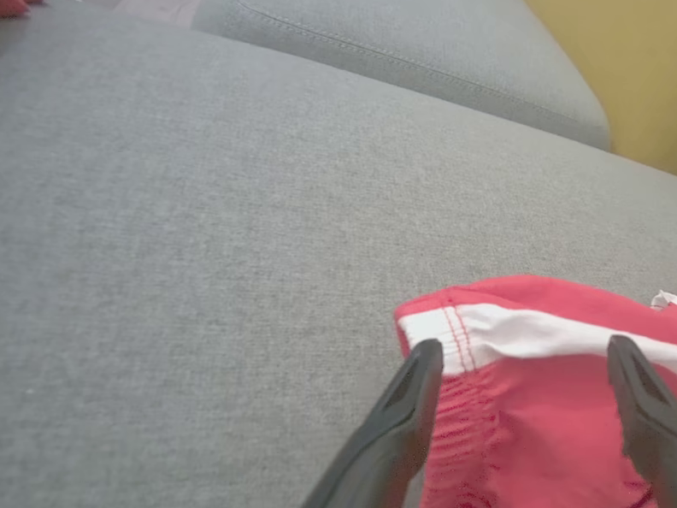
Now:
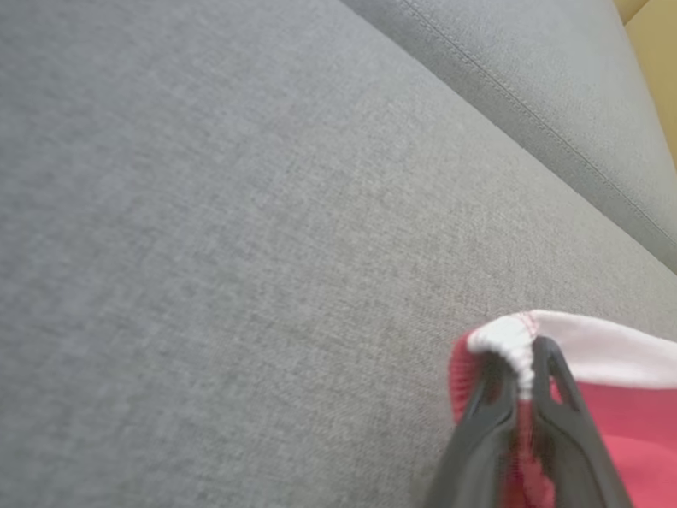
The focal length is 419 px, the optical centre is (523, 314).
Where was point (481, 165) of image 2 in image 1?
[369, 105]
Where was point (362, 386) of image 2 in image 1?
[326, 227]
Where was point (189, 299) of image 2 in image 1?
[216, 205]
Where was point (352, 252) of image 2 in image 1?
[295, 169]
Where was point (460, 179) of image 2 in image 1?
[354, 116]
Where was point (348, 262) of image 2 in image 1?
[294, 174]
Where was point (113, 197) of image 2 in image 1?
[158, 172]
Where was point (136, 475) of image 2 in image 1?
[225, 272]
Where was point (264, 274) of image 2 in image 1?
[249, 188]
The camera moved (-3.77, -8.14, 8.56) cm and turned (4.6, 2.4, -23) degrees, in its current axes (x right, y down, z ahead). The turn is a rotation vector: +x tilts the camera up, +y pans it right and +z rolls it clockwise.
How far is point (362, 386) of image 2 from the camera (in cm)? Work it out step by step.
In image 1: (326, 227)
Lens distortion: small
With the camera's turn undone = (326, 227) rotated by (-4.6, -2.4, 23) degrees = (352, 186)
Parallax in y = 186 − 386 = -200 px
Pixels from centre = 186 − 314 = -128 px
Depth = (focal length × move down − pixels from centre × move ahead) / parallax = (419 × (-8.14) − (-128) × 8.56) / (-200) = (-3410.66 − (-1095.68)) / (-200) = -2314.98 / (-200) = 11.6 cm
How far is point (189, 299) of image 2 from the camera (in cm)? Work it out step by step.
In image 1: (216, 205)
Lens distortion: too large to triangulate
Depth ≈ 9.6 cm
